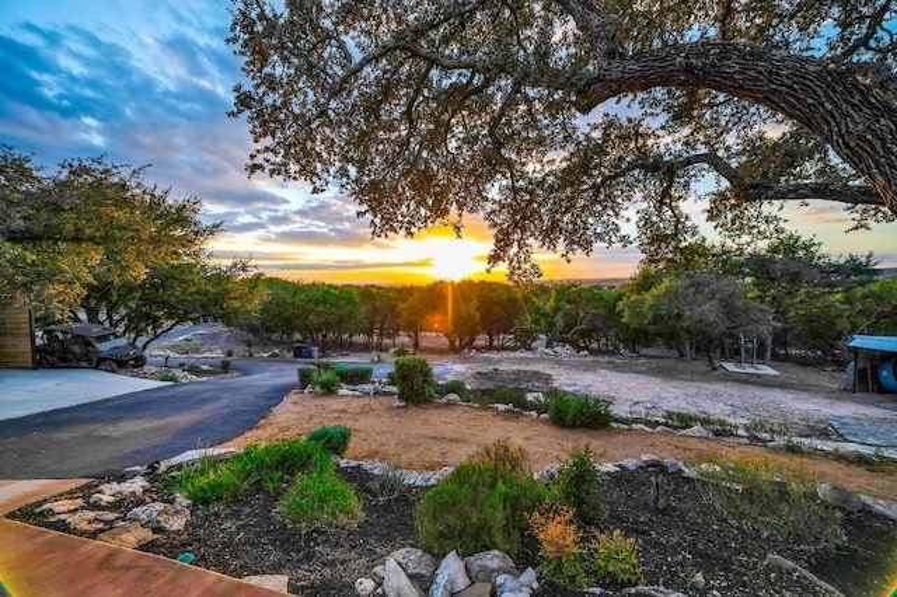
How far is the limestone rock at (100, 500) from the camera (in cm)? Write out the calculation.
Edge pixels: (89, 497), (114, 502)
Actual size ≈ 24.8 cm
Apparent size = √((114 − 89)² + (502 − 497)²) = 25 px
Focal length ≈ 390 px
Depth = focal length × actual size ÷ apparent size = 390 × 24.8 ÷ 25 = 386.9 cm
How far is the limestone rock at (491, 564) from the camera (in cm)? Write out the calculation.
Edge pixels: (467, 574), (514, 562)
Actual size ≈ 34.0 cm
Apparent size = √((514 − 467)² + (574 − 562)²) = 49 px
Depth = focal length × actual size ÷ apparent size = 390 × 34.0 ÷ 49 = 270.6 cm
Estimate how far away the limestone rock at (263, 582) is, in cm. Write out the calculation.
Edge pixels: (244, 577), (288, 586)
Actual size ≈ 29.1 cm
Apparent size = √((288 − 244)² + (586 − 577)²) = 45 px
Depth = focal length × actual size ÷ apparent size = 390 × 29.1 ÷ 45 = 252.2 cm
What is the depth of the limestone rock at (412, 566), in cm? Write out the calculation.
Edge pixels: (393, 552), (429, 584)
Actual size ≈ 34.5 cm
Apparent size = √((429 − 393)² + (584 − 552)²) = 48 px
Depth = focal length × actual size ÷ apparent size = 390 × 34.5 ÷ 48 = 280.3 cm
